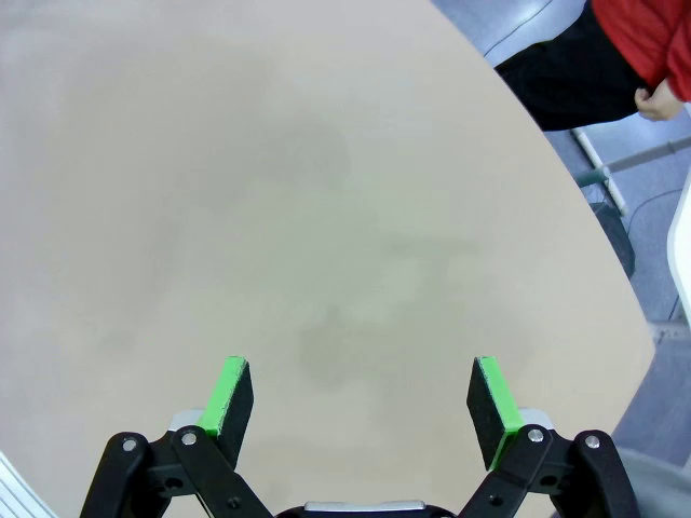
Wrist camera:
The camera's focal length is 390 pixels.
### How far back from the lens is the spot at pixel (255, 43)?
Maybe 29.3 centimetres.

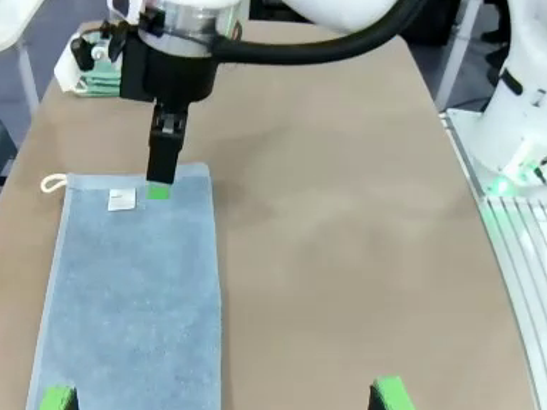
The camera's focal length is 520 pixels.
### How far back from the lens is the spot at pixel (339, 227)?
Maybe 58.8 centimetres.

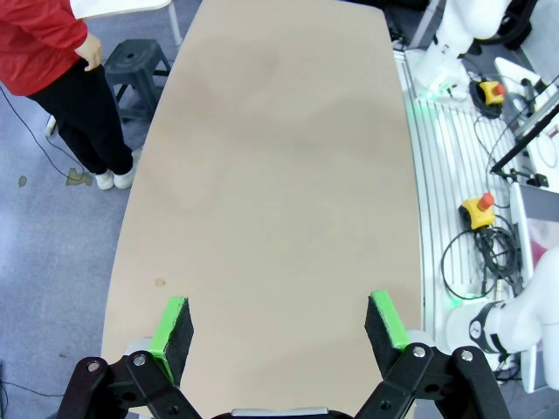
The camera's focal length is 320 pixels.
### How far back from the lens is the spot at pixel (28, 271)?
Maybe 136.5 centimetres.

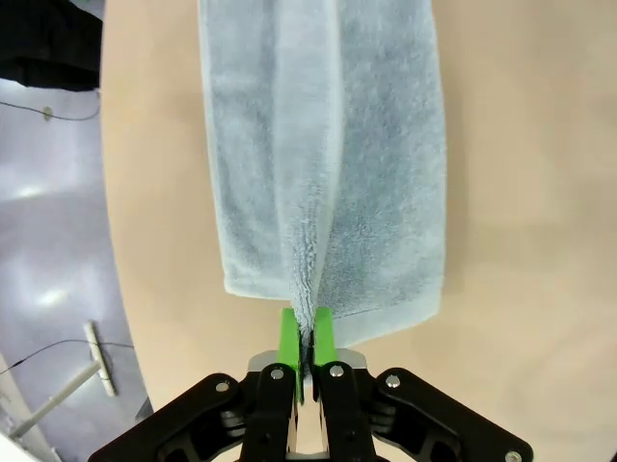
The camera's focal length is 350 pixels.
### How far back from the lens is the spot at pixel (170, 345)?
Maybe 32.5 centimetres.

